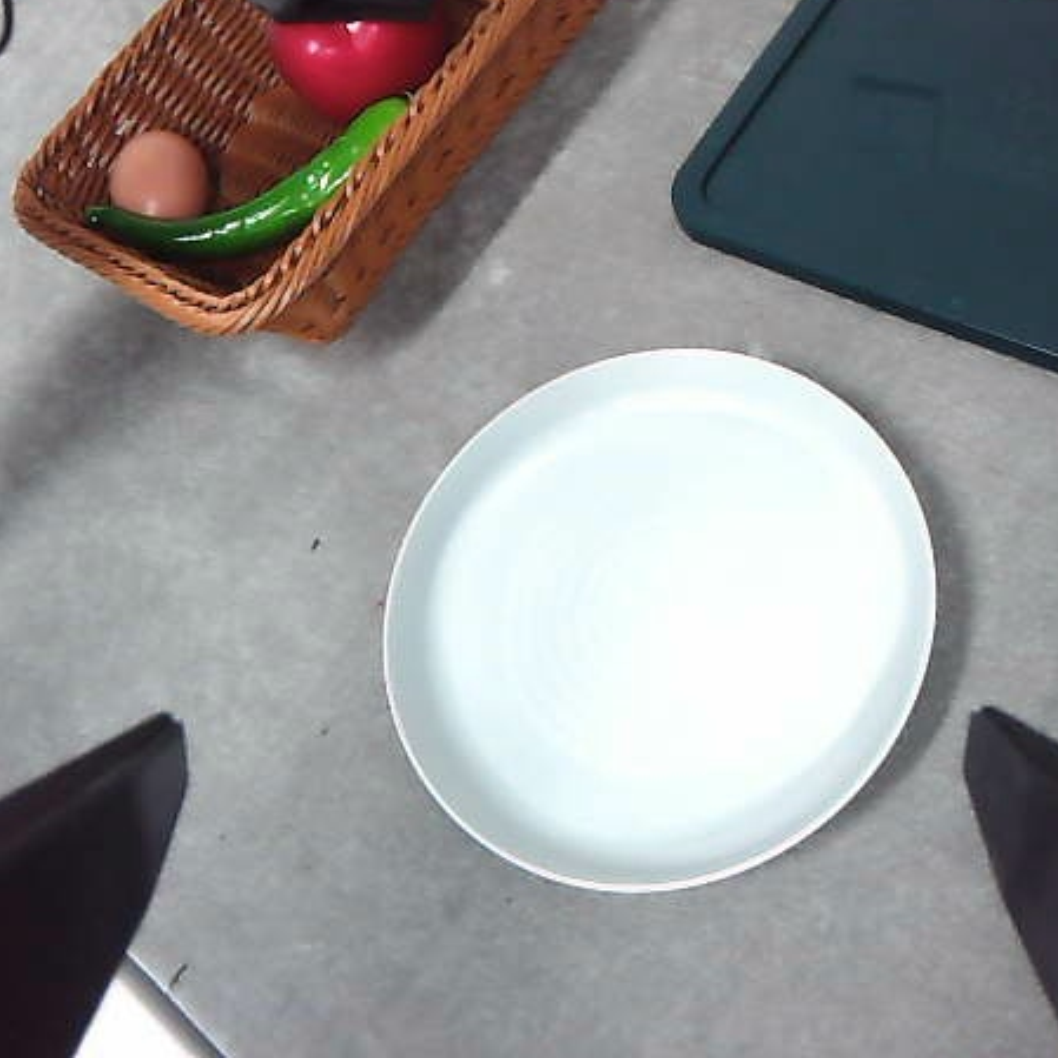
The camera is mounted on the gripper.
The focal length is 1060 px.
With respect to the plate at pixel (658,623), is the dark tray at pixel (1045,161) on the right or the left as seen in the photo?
right
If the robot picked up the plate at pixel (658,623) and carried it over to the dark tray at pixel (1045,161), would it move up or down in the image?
up
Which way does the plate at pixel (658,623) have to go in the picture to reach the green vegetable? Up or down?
up
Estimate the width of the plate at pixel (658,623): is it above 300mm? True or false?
false
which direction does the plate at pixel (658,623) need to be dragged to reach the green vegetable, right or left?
left
